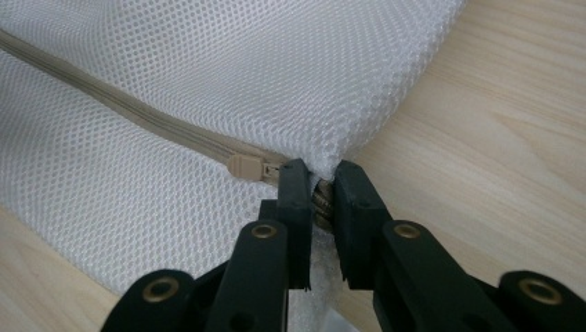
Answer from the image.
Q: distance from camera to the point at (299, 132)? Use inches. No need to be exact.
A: 5 inches
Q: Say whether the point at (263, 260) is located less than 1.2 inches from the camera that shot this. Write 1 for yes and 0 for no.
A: 0
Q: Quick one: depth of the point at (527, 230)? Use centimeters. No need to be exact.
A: 14 centimeters
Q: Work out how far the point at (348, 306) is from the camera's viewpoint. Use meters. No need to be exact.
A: 0.14 meters
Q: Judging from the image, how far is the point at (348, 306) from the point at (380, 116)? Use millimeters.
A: 90 millimeters
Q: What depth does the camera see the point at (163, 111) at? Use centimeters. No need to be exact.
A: 18 centimeters
